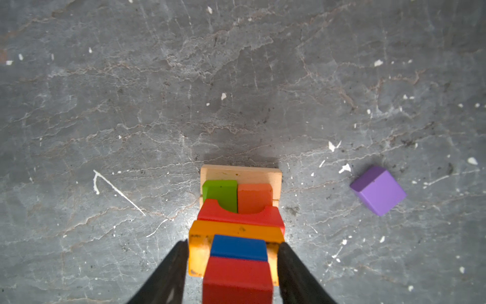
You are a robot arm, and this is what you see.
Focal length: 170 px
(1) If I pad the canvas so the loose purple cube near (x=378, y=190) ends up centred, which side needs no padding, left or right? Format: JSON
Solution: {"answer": "left"}
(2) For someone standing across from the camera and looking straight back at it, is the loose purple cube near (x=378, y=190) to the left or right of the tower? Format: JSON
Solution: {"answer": "left"}
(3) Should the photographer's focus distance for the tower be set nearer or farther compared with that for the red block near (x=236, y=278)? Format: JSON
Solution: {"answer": "farther"}
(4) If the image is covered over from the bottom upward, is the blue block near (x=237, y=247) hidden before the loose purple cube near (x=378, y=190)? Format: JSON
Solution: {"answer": "yes"}
